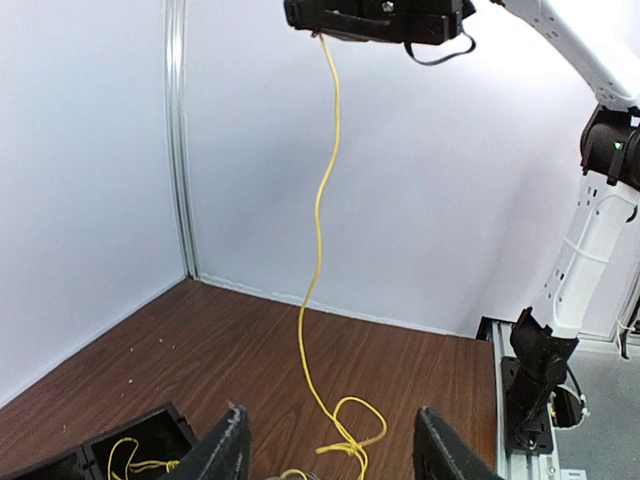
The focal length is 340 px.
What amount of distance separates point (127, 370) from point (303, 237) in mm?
425

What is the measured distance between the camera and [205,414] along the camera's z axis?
41.1 cm

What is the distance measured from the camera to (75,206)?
1.644 ft

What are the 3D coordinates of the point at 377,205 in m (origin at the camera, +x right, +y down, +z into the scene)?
(0.089, -0.081, 0.610)

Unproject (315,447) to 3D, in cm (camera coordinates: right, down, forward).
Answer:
(-1.6, 24.6, 37.2)

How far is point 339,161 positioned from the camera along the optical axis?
1.985ft

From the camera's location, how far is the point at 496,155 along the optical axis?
0.50 m

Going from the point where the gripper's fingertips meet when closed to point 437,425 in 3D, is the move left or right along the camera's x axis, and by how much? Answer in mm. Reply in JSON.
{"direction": "right", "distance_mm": 28}

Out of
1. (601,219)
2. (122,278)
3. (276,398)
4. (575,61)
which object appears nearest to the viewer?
(575,61)

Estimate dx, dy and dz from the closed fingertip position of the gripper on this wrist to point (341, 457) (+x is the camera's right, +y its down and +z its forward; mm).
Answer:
(14, 199, 264)

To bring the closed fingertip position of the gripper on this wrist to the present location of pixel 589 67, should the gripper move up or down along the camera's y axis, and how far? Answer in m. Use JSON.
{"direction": "up", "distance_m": 0.229}

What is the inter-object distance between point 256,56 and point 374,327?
0.57 m

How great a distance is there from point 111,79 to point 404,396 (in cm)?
77.0

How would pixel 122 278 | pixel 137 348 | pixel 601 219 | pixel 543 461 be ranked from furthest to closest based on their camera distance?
pixel 122 278, pixel 137 348, pixel 543 461, pixel 601 219

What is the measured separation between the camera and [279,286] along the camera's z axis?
75.9 cm

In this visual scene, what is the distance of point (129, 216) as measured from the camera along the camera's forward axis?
63.1cm

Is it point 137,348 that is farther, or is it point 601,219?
point 137,348

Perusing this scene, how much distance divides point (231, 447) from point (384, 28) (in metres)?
0.21

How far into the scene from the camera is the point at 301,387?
472 mm

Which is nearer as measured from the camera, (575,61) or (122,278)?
(575,61)

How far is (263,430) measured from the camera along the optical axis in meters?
0.39

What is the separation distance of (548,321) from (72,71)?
82.8cm

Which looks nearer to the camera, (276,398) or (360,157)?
(276,398)

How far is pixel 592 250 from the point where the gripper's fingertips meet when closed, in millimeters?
349

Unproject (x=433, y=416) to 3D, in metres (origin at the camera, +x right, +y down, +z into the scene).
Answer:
(0.029, 0.046, 0.083)

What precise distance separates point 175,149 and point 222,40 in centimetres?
27.2

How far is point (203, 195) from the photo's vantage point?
2.459 ft
